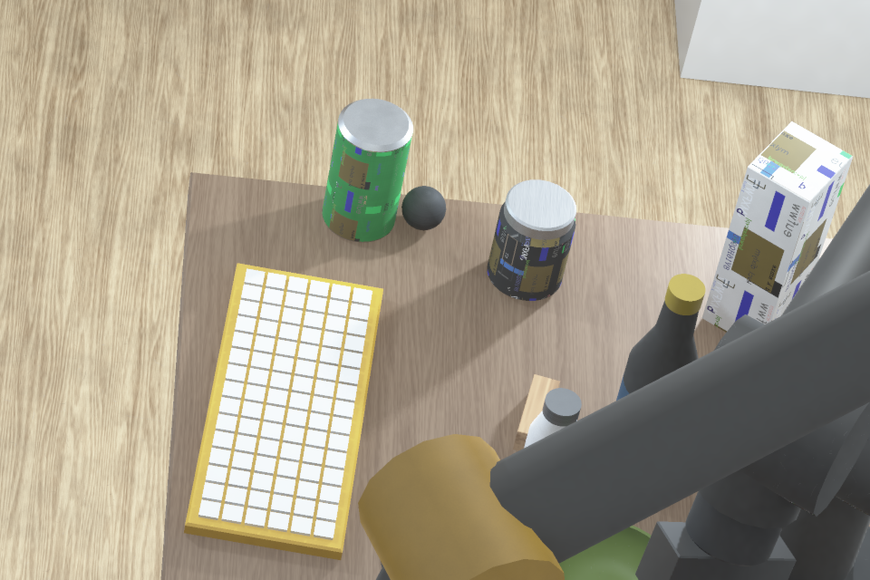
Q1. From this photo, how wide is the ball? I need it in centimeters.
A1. 4 cm

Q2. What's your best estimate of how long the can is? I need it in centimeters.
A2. 13 cm

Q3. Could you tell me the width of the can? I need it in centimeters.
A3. 6 cm

